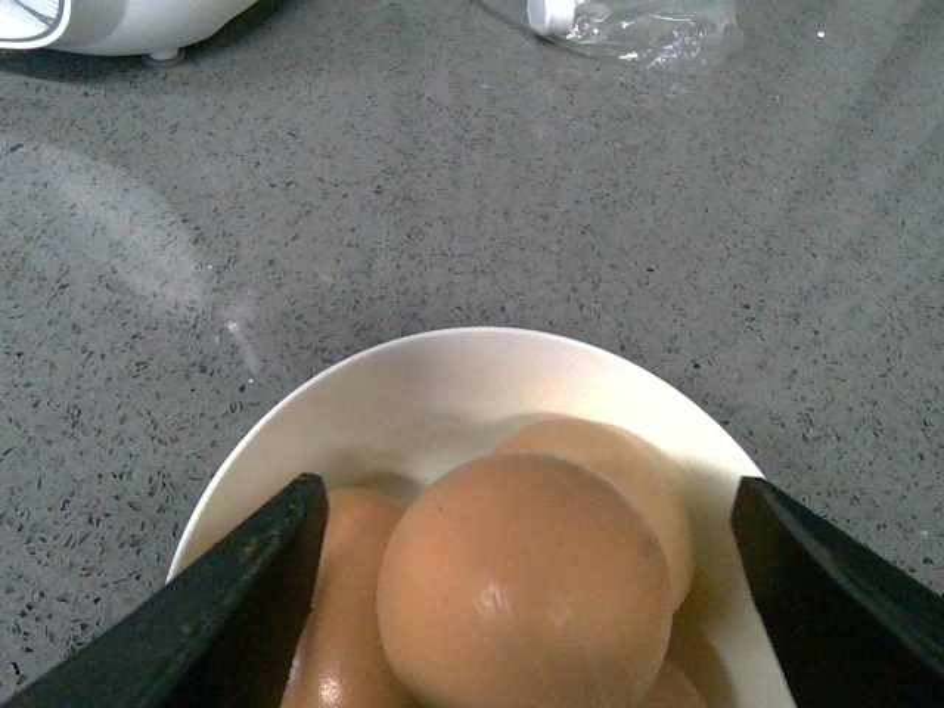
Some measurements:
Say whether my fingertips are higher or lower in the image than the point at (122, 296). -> In the image, the fingertips appear lower than the point at (122, 296).
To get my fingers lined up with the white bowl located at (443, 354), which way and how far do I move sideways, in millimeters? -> It comes to 15mm to the left.
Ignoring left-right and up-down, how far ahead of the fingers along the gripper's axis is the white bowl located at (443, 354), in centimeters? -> The white bowl located at (443, 354): 4.0cm.
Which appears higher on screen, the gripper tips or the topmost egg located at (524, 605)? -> The gripper tips are higher in the shot.
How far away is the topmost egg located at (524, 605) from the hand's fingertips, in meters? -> 0.032m in a straight line.
